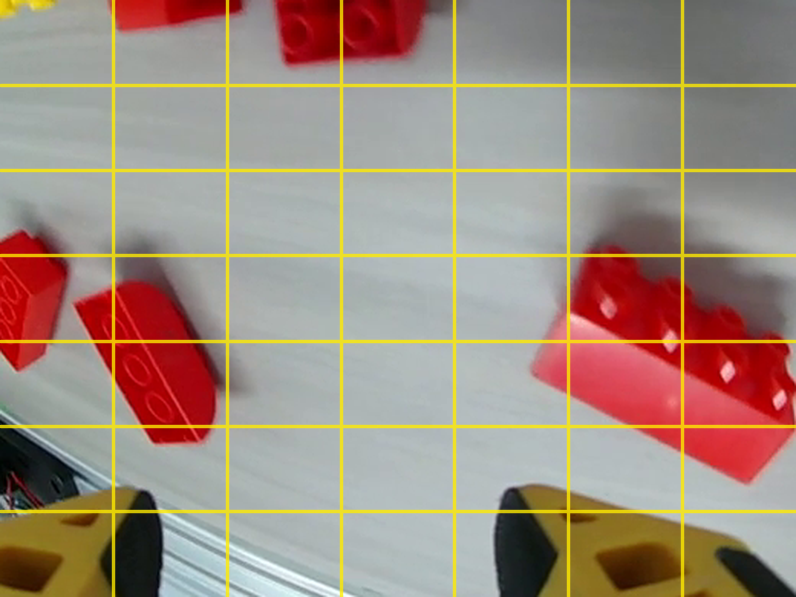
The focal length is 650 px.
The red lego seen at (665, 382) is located 2.8 inches from the end effector's fingertips.
